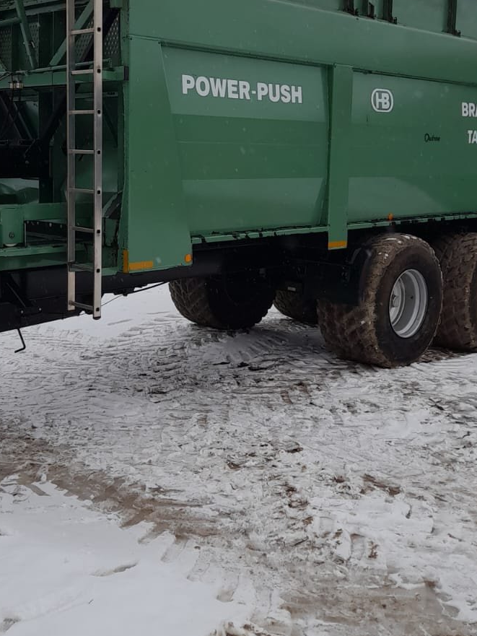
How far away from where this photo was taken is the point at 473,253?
25.7ft

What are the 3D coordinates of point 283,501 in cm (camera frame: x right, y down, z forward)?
(24, 96, 458)

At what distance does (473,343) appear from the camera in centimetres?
799

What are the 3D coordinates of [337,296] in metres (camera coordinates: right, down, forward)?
(0.82, -0.19, 6.94)

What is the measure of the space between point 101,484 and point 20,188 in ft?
7.77

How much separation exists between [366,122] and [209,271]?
1795 millimetres

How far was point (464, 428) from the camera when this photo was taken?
577 cm

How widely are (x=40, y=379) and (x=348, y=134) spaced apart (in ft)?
10.3

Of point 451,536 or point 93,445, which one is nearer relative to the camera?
point 451,536

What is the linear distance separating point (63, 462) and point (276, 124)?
2711mm

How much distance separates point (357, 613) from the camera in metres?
3.56

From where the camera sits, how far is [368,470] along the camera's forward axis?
16.5 ft

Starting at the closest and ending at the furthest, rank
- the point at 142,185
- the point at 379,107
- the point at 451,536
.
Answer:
the point at 451,536 < the point at 142,185 < the point at 379,107

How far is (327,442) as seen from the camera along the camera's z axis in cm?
548

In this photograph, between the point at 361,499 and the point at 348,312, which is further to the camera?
the point at 348,312

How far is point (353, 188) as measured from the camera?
6.63m

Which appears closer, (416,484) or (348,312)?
(416,484)

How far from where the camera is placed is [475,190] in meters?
7.96

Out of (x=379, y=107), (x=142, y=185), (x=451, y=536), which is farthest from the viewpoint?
(x=379, y=107)

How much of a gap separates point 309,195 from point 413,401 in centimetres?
171

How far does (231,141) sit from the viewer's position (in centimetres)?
553

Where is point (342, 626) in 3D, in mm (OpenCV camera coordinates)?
(406, 1206, 3469)

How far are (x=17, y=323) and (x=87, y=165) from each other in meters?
1.27
